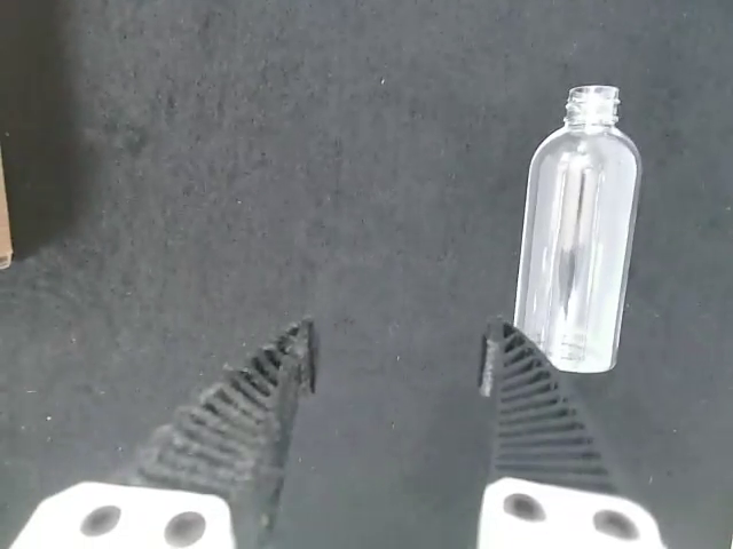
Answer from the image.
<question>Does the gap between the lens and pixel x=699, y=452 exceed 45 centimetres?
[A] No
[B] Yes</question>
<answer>A</answer>
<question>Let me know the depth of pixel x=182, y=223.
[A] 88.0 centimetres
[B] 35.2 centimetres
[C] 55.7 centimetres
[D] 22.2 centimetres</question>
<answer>D</answer>
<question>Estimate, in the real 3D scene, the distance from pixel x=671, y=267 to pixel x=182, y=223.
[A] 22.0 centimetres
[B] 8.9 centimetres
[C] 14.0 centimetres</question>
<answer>A</answer>
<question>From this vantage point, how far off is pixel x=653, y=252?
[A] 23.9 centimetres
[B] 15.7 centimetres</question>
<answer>A</answer>
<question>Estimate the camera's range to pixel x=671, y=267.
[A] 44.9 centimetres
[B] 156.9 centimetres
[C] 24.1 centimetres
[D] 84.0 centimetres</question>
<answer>C</answer>
